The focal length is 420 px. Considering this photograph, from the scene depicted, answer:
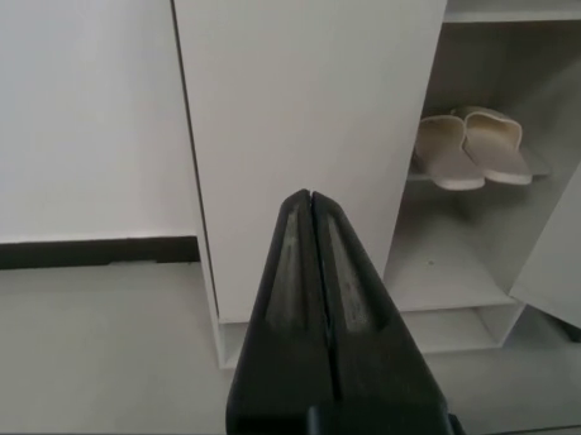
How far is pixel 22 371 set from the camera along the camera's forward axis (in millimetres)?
737

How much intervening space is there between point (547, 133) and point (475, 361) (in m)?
0.437

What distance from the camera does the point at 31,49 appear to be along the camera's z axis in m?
0.637

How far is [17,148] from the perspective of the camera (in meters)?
0.738

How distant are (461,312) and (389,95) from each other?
0.542 metres

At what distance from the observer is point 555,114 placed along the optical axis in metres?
0.606

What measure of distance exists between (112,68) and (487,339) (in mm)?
841

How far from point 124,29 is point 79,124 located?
0.194 metres

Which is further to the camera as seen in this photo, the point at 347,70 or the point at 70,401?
the point at 70,401

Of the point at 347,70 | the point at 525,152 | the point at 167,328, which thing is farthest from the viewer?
the point at 167,328

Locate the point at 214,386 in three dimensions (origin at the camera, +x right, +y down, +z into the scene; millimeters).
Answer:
(-139, 309, 743)

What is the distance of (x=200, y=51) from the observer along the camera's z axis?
0.415 meters

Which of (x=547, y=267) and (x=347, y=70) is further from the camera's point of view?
(x=547, y=267)

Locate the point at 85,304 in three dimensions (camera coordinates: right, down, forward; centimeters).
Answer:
(-42.9, 18.2, 84.3)

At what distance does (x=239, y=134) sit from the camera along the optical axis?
491mm

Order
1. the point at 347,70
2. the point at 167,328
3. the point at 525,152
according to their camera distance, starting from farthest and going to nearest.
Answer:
the point at 167,328
the point at 525,152
the point at 347,70

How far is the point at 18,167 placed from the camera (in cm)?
76.1

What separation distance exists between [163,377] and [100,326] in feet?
0.579

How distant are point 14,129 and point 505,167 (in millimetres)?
811

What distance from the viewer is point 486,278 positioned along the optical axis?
77.8 cm

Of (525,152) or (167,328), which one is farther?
(167,328)

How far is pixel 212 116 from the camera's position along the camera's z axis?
46.4 centimetres

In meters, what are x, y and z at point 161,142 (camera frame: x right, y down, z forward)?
(-0.239, -0.139, 0.757)
